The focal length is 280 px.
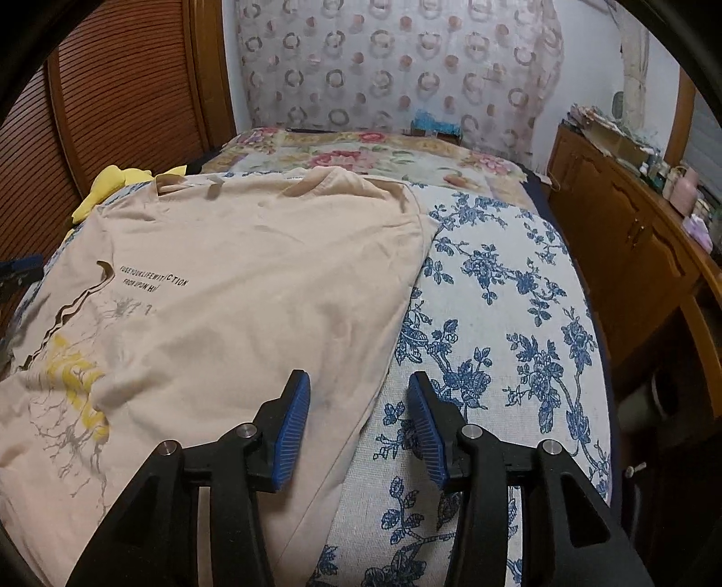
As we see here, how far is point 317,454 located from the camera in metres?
0.104

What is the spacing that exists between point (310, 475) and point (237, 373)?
0.058 m

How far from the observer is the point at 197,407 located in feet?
0.366

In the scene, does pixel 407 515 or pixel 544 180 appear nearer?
pixel 407 515

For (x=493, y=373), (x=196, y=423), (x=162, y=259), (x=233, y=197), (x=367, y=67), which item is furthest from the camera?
(x=367, y=67)

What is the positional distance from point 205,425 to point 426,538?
103mm

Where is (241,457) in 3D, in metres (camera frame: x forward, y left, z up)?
(0.066, 0.032, -0.040)

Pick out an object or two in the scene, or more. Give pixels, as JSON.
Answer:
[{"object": "yellow lettering", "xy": [75, 375]}, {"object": "wooden cabinet", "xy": [632, 244]}]

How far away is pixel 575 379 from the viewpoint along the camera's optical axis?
0.127m

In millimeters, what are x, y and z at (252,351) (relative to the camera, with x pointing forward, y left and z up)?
(132, 52, -19)

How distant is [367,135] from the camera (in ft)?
3.948

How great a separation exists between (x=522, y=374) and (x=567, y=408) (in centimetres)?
3.4

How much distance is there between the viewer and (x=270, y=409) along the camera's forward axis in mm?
92

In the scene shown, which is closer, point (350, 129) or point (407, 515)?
point (407, 515)

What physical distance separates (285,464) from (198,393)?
6.7 centimetres

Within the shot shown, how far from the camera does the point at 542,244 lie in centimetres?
19.6

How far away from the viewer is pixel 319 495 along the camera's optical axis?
9.3 centimetres

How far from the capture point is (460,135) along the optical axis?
1524 mm
